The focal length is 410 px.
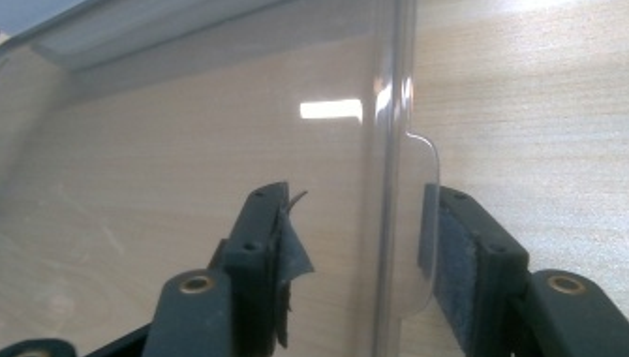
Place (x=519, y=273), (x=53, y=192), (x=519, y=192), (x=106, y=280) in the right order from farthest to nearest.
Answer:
(x=53, y=192) > (x=106, y=280) > (x=519, y=192) > (x=519, y=273)

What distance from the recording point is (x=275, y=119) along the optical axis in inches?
6.95

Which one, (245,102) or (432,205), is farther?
(245,102)

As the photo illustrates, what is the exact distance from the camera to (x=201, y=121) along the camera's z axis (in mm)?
201

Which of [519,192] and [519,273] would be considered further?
[519,192]

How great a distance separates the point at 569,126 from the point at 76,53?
1.051ft

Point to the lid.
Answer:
(175, 151)

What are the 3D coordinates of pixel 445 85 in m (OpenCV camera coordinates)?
(0.046, -0.032, 0.143)

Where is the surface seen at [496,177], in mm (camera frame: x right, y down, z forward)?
(54, 0, 120)

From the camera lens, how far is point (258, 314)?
7.2cm

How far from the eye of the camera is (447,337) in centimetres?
10.8

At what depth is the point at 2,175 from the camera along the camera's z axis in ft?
0.927

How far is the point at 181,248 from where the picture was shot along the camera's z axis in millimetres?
170

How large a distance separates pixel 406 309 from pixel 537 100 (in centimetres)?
7.8

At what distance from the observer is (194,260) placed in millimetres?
164

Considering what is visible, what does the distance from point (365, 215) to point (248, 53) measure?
0.123m

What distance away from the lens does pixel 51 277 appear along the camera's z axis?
0.674 ft

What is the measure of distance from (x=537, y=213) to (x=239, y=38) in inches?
6.61
